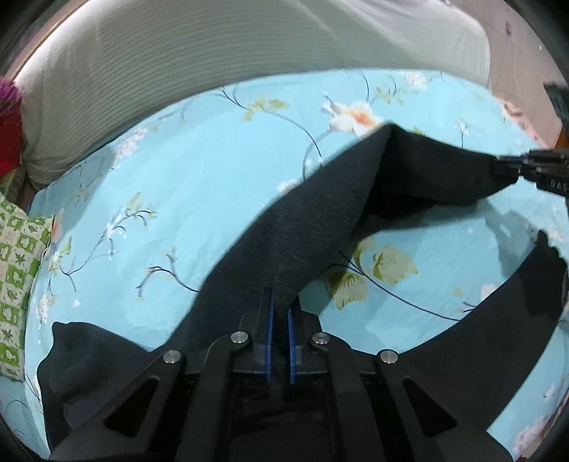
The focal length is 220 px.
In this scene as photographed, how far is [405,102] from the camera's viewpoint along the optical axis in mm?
294

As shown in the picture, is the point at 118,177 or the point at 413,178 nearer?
the point at 413,178

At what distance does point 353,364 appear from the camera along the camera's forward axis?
6.3cm

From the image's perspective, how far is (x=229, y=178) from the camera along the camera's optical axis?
0.239m

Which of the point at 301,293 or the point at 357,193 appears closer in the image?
the point at 357,193

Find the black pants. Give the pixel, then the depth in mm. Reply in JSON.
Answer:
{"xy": [306, 220], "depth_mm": 138}

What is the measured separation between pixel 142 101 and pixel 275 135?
0.277 m

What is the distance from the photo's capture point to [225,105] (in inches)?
11.37

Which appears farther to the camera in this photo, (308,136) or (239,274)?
(308,136)

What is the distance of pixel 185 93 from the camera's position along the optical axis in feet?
1.006

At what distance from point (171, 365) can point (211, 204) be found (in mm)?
186

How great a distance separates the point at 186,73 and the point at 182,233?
0.294 meters

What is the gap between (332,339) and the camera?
0.077 metres

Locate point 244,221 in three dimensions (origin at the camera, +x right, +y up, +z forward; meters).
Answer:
(-0.035, 0.015, 0.211)

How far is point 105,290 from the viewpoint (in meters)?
0.186

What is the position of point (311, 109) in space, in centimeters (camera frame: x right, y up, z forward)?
(4.7, 18.9, 28.4)

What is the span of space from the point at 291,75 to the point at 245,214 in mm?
290

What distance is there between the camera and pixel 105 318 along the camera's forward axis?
0.552ft
